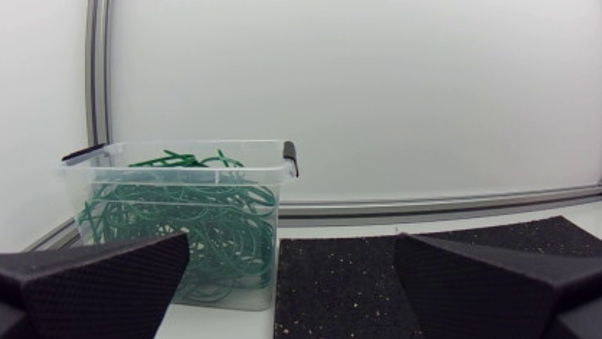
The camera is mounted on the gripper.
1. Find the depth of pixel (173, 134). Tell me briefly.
Pixel (173, 134) sits about 0.611 m away.
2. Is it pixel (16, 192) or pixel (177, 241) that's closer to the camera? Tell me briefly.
pixel (177, 241)
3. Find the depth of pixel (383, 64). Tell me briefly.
The depth is 0.592 m.
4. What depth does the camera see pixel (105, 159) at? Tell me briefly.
Somewhere near 0.422 m.
